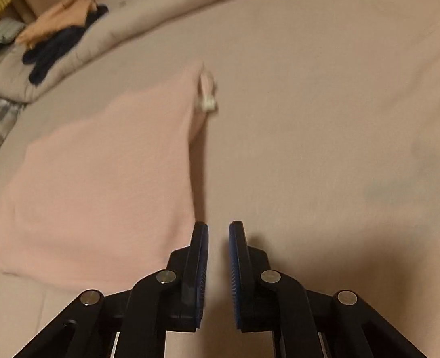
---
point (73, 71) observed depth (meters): 0.555
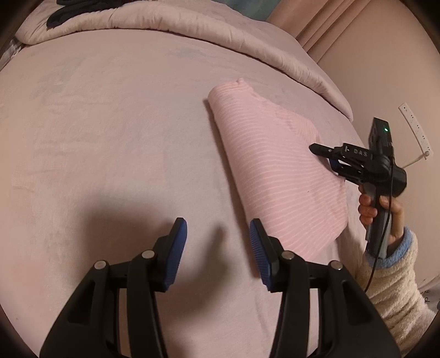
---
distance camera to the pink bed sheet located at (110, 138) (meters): 0.137
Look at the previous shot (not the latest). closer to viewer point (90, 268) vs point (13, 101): point (90, 268)
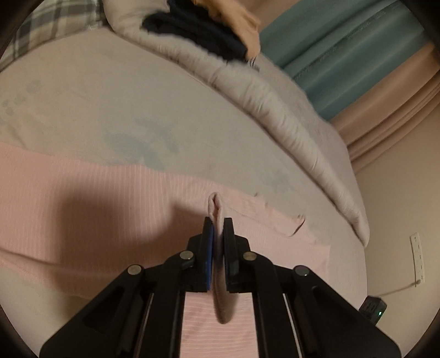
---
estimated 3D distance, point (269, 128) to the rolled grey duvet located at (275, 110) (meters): 0.046
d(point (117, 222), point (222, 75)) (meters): 0.337
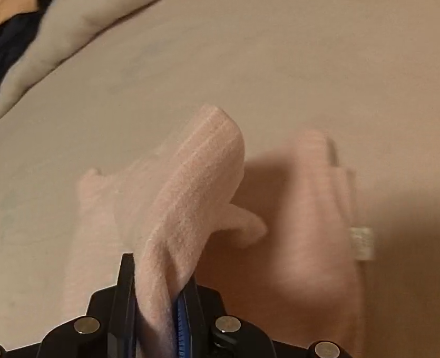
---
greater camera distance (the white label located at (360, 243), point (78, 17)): point (78, 17)
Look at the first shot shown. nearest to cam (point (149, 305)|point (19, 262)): point (149, 305)
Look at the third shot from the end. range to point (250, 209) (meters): 0.149
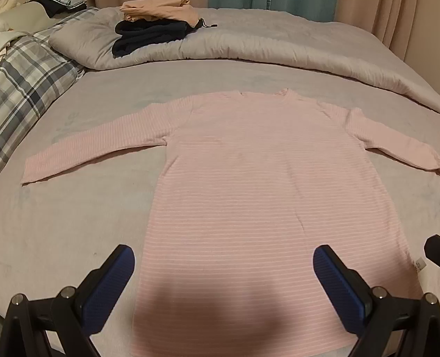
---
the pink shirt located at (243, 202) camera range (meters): 0.261
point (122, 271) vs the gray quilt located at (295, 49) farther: gray quilt located at (295, 49)
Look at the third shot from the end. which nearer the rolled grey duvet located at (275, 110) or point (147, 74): point (147, 74)
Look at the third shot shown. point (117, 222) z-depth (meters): 0.130
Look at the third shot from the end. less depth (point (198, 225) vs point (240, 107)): point (198, 225)
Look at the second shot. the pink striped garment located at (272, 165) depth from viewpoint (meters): 0.158
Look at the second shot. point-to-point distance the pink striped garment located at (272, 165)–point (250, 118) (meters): 0.062
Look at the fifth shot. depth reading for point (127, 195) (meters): 0.270
